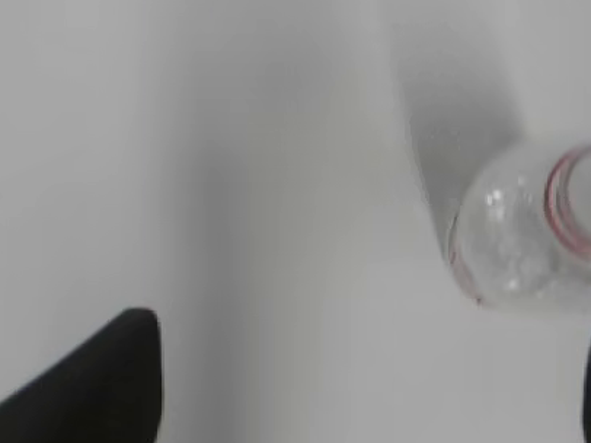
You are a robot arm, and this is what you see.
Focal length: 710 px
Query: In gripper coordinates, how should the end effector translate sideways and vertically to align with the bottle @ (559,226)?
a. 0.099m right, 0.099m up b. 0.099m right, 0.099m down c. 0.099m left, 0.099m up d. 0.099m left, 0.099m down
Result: b.
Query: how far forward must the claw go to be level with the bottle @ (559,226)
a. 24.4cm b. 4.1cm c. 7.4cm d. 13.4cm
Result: a.
